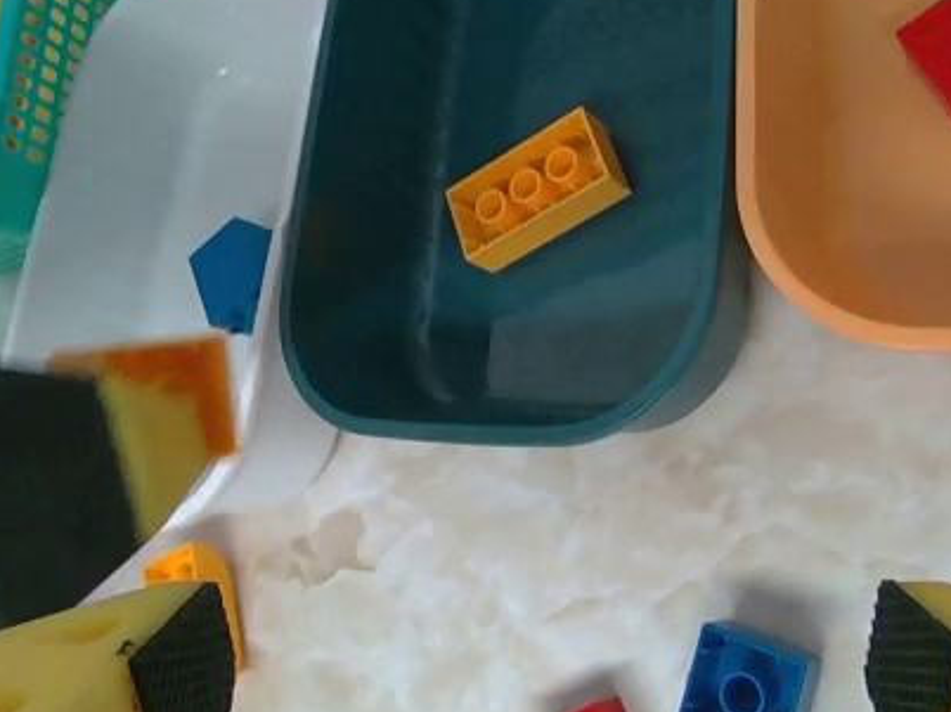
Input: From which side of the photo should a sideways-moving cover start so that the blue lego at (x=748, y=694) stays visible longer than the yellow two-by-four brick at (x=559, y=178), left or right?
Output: left
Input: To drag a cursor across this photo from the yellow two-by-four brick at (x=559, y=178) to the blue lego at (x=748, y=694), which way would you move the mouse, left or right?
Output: right
